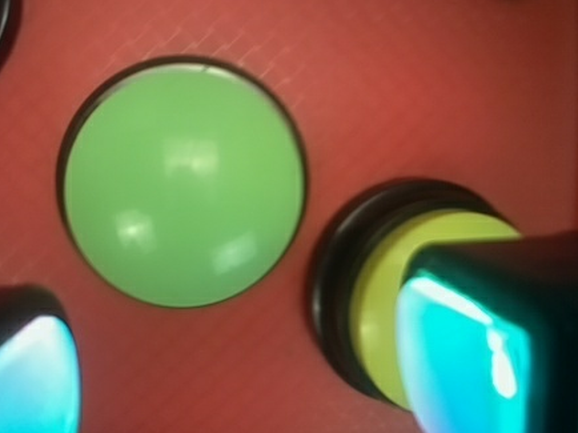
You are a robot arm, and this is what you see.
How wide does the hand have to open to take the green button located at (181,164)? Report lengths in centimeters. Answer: To grasp the green button located at (181,164), the gripper must open about 7.3 centimetres.
